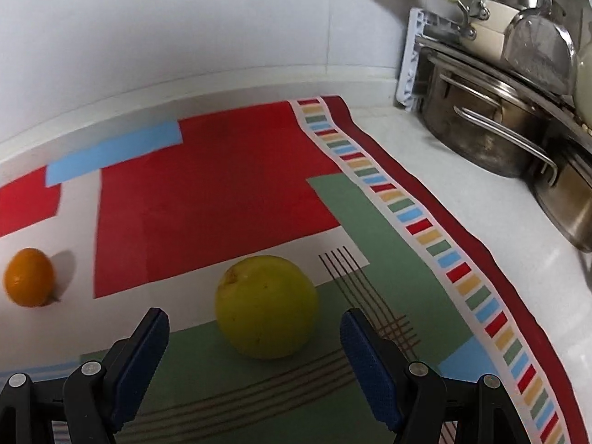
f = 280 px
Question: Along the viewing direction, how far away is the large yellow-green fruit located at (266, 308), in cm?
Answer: Its depth is about 10.8cm.

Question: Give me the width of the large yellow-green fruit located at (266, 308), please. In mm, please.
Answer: Just about 45mm.

